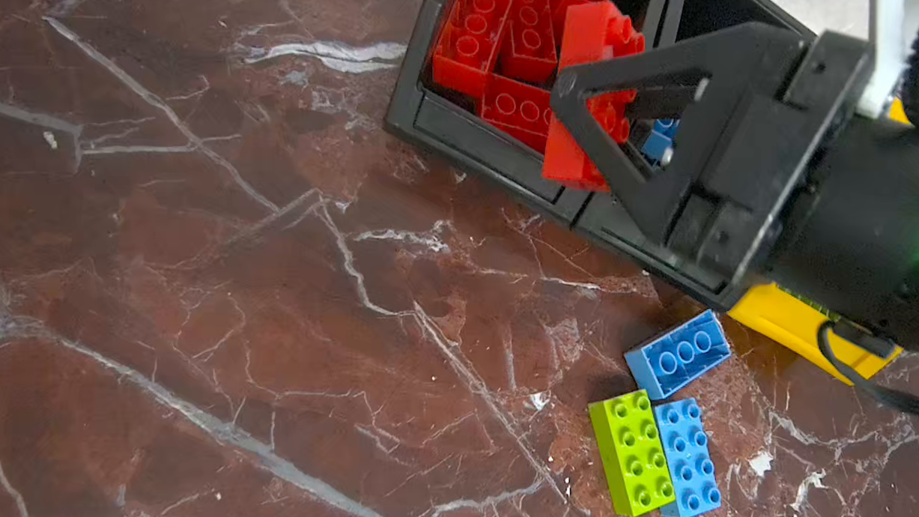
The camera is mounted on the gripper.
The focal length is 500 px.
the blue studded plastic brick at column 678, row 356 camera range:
319 millimetres.
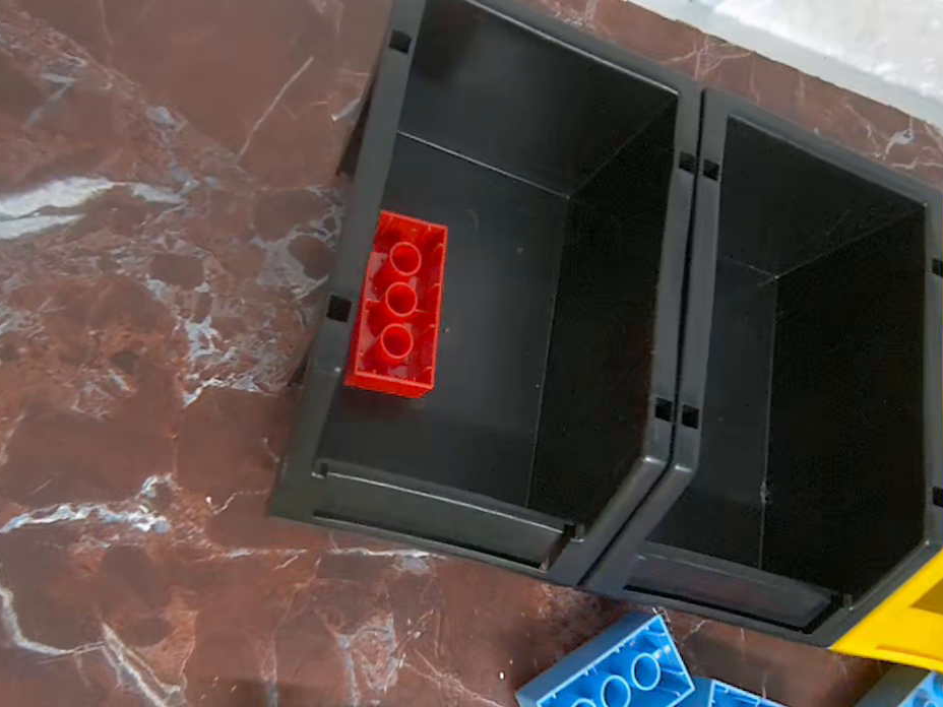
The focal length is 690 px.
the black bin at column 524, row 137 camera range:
295 millimetres.
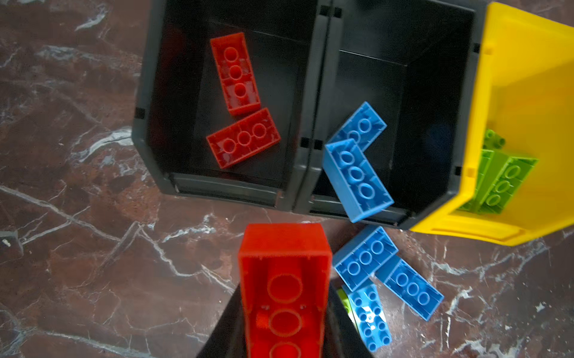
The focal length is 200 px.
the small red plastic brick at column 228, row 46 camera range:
191 millimetres.
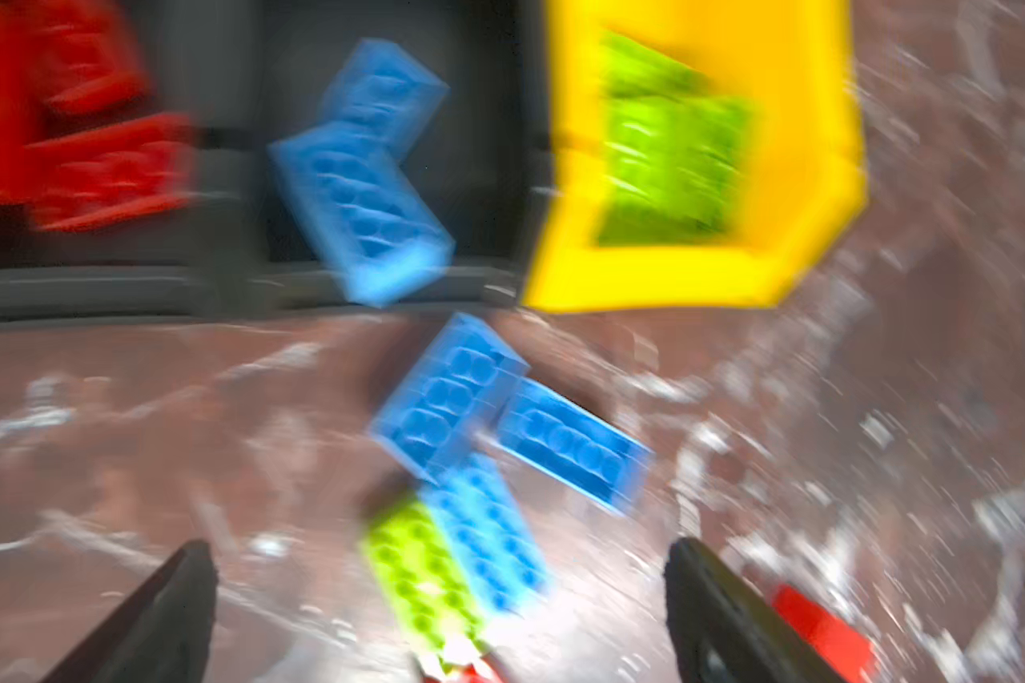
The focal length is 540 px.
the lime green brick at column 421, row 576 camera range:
234 millimetres.
